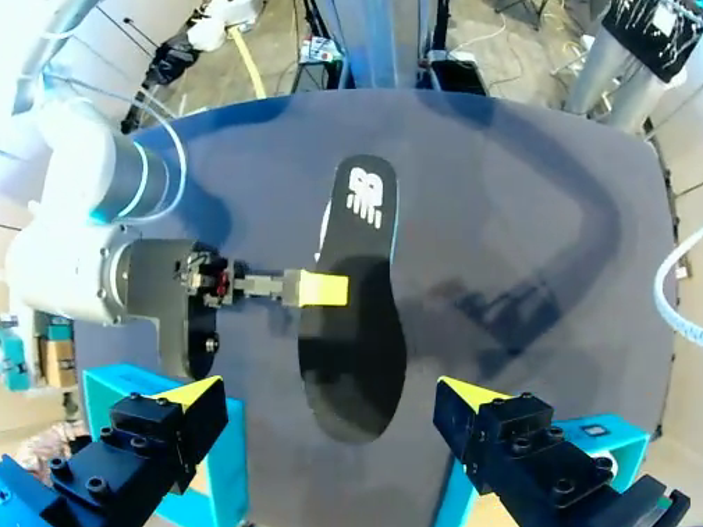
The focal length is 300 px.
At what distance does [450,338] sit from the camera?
0.458 meters

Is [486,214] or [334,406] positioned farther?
[486,214]

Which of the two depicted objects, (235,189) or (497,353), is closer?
(497,353)

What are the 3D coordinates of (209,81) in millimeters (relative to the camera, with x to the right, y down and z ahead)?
(-959, -1284, 1586)

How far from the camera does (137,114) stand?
1.651 m

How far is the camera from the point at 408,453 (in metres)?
0.439

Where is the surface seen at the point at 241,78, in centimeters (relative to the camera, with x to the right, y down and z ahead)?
(-68.8, -121.0, 153.8)

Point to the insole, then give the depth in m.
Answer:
(357, 307), 0.231 m

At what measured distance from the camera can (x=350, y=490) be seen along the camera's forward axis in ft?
1.449

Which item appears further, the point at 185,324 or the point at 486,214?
the point at 486,214

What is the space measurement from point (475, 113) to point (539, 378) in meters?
0.517

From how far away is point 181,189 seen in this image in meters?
0.564

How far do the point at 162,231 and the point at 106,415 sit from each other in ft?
1.576

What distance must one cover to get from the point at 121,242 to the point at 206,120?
53.8 centimetres

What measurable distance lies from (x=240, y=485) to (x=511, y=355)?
57.8 centimetres

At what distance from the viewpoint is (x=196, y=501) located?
43.9 centimetres

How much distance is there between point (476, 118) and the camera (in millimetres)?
497

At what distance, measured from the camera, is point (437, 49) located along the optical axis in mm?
1094
